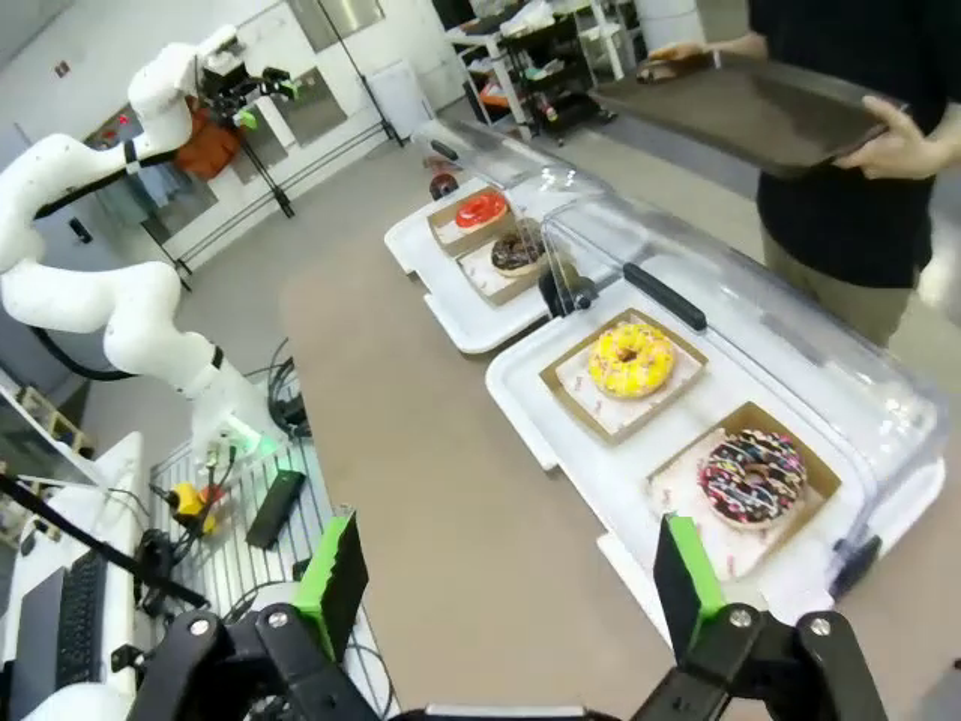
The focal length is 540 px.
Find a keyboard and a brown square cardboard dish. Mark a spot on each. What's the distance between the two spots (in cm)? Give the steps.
Keyboard: at (81, 594), depth: about 83.0 cm
Brown square cardboard dish: at (632, 316), depth: about 62.1 cm
Difference in the image plane: about 112.5 cm
Depth difference = 83.0 - 62.1 = 20.9 cm
Distance = sqrt(difference in the image plane^2 + depth difference^2) = sqrt(112.5^2 + 20.9^2) = 114.4 cm
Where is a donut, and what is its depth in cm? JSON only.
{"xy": [753, 476], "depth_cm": 42.6}
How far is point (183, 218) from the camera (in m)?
3.844
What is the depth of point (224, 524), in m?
0.912
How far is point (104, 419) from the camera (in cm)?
307.6
